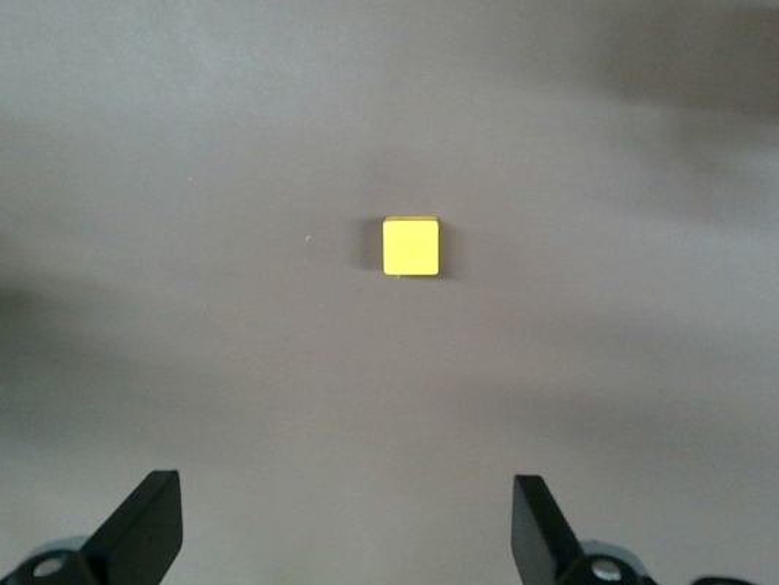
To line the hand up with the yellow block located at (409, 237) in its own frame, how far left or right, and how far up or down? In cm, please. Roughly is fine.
right: 3 centimeters; up: 6 centimeters

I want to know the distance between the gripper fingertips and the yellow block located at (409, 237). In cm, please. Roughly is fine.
36 centimeters

